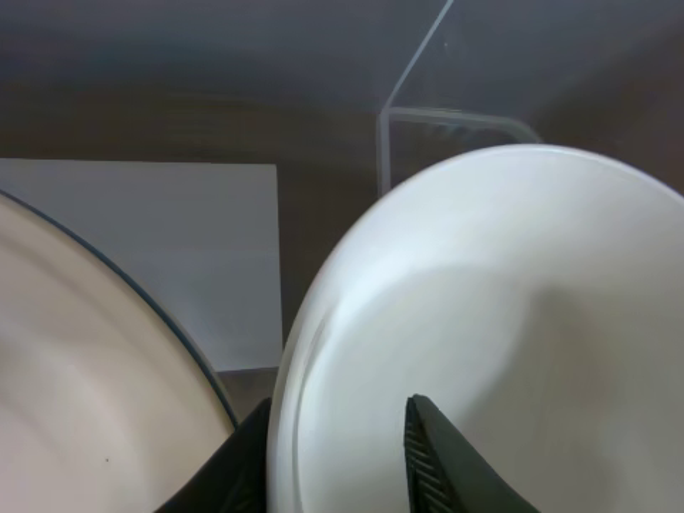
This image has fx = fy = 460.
Operator: From the camera, how far is the surface at x=237, y=371, in m?
Robot: 0.16 m
Operator: How far from the surface at x=204, y=231 is the surface at x=398, y=451, in m?
Robot: 0.10 m
Operator: Of the surface at x=194, y=184 and the surface at x=398, y=451, which is a longer way from the camera?
Robot: The surface at x=194, y=184
Operator: Tell which is farther away: the surface at x=468, y=470 or the surface at x=660, y=158.
Robot: The surface at x=660, y=158
